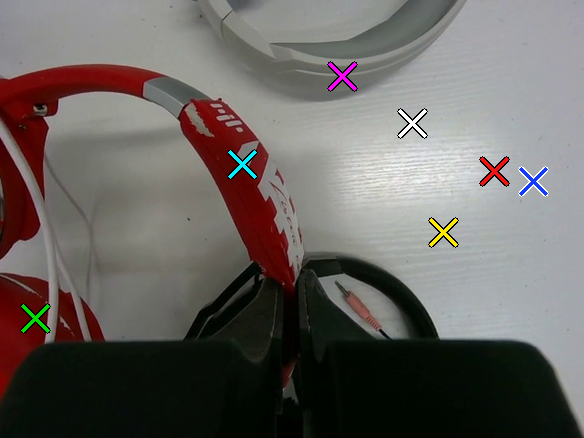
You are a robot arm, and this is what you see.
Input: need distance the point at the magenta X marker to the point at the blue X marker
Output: Between the point at the magenta X marker and the point at the blue X marker, the distance is 17 cm.
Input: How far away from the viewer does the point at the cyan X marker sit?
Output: In this image, the depth of the point at the cyan X marker is roughly 11 cm.
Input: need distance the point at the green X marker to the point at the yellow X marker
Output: The real-world distance between the point at the green X marker and the point at the yellow X marker is approximately 25 cm.
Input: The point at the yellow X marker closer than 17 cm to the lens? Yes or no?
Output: no
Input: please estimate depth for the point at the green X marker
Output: Relative to the camera, the point at the green X marker sits at a depth of 15 cm.
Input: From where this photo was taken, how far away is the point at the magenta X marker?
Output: The depth of the point at the magenta X marker is 21 cm.
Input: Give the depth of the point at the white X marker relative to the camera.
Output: Along the camera's viewing axis, the point at the white X marker is 26 cm out.
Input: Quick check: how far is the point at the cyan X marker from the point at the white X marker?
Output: A straight line from the point at the cyan X marker to the point at the white X marker would be 19 cm long.
